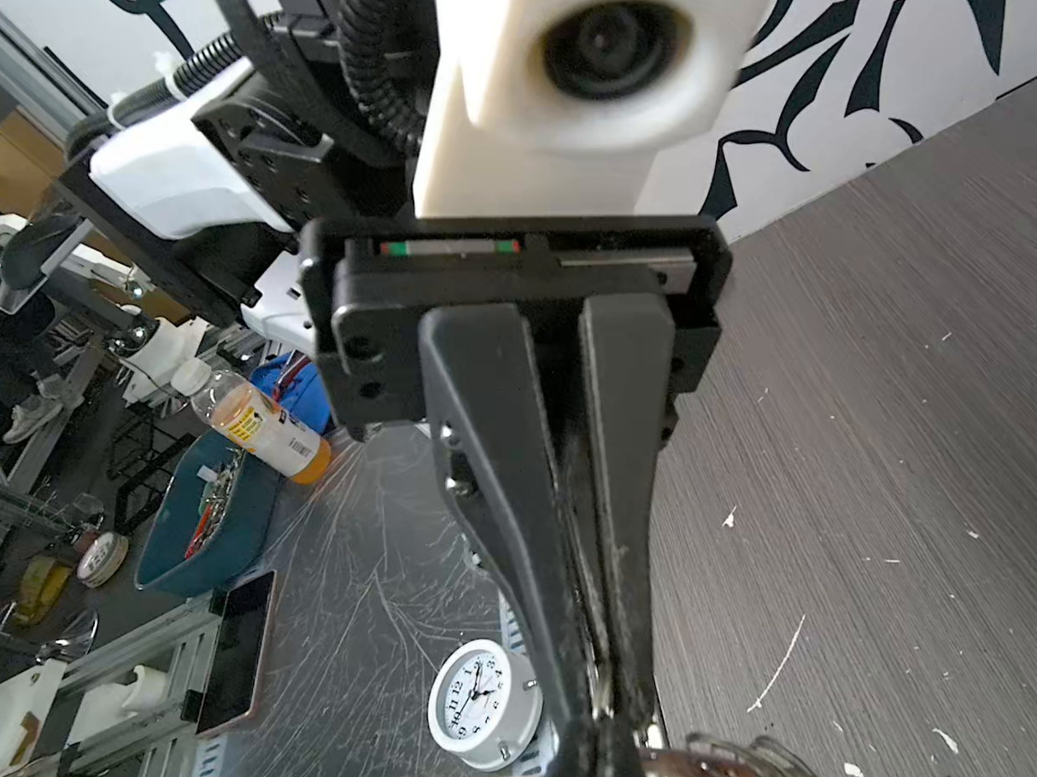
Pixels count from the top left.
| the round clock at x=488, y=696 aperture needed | 9cm. |
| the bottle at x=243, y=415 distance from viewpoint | 69cm. |
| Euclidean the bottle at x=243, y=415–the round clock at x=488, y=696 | 46cm. |
